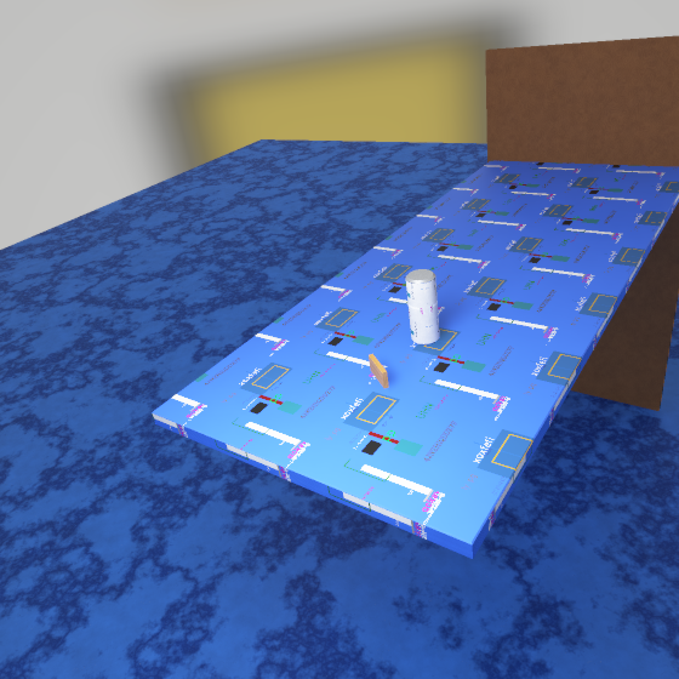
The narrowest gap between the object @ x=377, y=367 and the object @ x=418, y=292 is 10.3 cm.
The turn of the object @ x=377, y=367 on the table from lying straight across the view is 71 deg.
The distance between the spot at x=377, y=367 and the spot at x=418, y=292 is 15.5 cm.
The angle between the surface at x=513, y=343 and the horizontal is 0 deg.
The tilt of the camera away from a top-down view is 59 deg.
